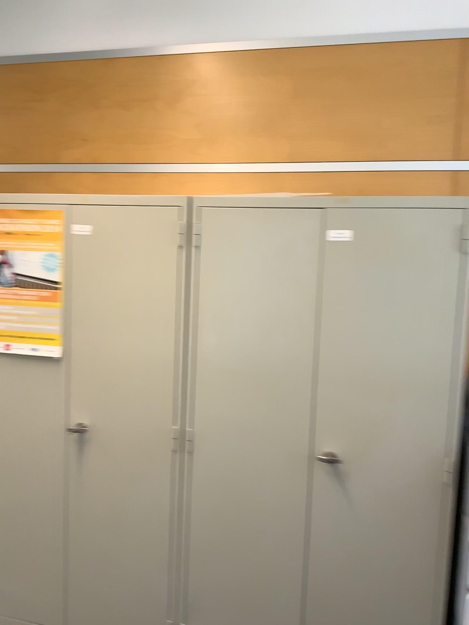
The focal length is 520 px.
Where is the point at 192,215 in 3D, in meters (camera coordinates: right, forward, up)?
(-0.15, 1.96, 0.34)

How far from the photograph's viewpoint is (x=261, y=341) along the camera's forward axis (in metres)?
1.94

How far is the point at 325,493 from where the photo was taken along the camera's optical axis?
192 centimetres

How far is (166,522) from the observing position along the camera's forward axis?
2.07 m

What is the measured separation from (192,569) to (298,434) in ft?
2.31

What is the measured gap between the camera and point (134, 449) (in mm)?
2082

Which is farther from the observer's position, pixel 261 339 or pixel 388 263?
pixel 261 339

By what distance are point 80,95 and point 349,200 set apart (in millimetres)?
1529

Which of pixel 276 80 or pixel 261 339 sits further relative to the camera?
pixel 276 80

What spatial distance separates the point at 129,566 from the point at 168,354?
899 millimetres

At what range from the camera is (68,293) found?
6.88 ft

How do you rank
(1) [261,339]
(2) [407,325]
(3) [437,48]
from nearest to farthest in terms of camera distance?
(2) [407,325], (1) [261,339], (3) [437,48]

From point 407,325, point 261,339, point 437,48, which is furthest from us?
point 437,48

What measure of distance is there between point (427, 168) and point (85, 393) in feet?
5.66

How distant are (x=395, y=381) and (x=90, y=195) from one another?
137cm

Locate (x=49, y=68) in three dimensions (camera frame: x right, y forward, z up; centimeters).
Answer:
(-93, 260, 119)

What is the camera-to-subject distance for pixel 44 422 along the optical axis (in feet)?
7.10

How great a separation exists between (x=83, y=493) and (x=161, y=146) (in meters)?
1.61

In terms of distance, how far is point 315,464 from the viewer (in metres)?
1.92

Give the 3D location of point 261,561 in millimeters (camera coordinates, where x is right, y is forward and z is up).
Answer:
(107, 1995, -983)

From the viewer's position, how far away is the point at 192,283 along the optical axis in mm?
1978

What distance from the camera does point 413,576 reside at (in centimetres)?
187
